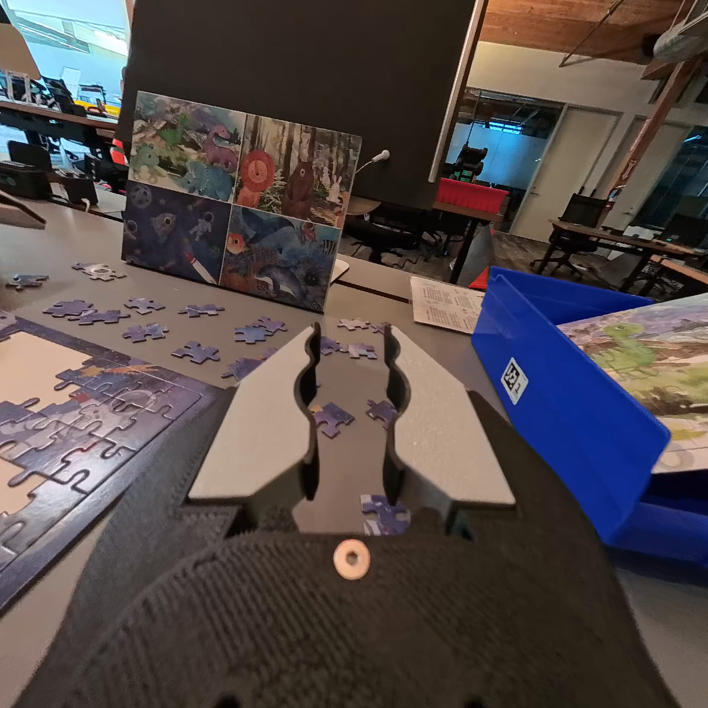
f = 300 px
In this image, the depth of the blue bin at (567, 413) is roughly 0.21m.
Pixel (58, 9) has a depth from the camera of 4.35m.
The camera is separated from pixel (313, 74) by 0.38m.
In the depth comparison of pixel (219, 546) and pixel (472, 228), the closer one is pixel (219, 546).
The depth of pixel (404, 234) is 2.14m.
